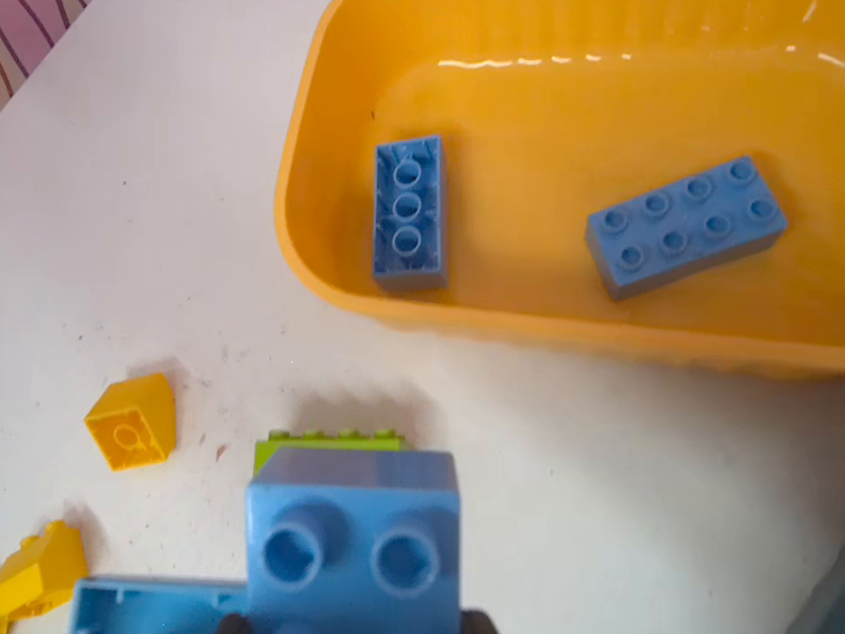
Looking at a transparency of this image from its reverse side, is the blue lego near x=705, y=221 to the left or right?
Left

If a depth image from this camera shows near things brighter, would the blue lego near x=705, y=221 appear darker than the blue brick near x=348, y=514?
Yes

Suppose the camera were aimed squarely at the blue brick near x=348, y=514. Which way, right or left, should it pan to center the blue lego near x=705, y=221?
Right

Where would you grab the yellow tub near x=824, y=35, its left or right side, to pull it out toward the nearest side edge of the image?
Right

Counting pixel rows from the top of the image, which of the blue brick near x=348, y=514 or the blue lego near x=705, y=221 has the higher row index?
The blue brick

